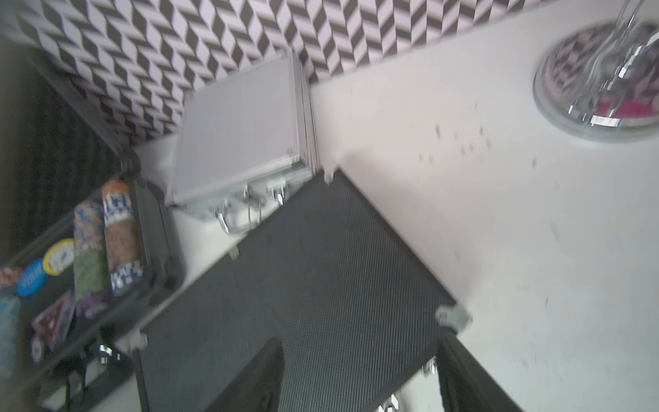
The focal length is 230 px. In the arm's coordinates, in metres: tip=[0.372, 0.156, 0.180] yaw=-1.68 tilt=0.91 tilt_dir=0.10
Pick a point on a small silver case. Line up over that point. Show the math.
Small silver case: pixel (245, 158)
Going straight down, the gripper lands at: (371, 333)
Gap right in the picture ~ -0.149 m
Gap up in the picture ~ 0.185 m
Picture right, in the arm's axes = (cos(yaw), sin(yaw)) = (cos(-1.68), sin(-1.68)) = (-0.109, -0.994)
Picture up, in the arm's axes = (-sin(yaw), cos(yaw)) = (0.994, -0.109)
Move = gap right * picture right + gap up * picture up = -0.149 * (-0.109, -0.994) + 0.185 * (0.994, -0.109) = (0.200, 0.128) m
Goal = tip + move = (0.372, 0.156) + (0.200, 0.128) = (0.572, 0.284) m
Length of the move = sqrt(0.200**2 + 0.128**2) = 0.237 m
Lined up already (within 0.02 m)? 0.237 >= 0.02, so no
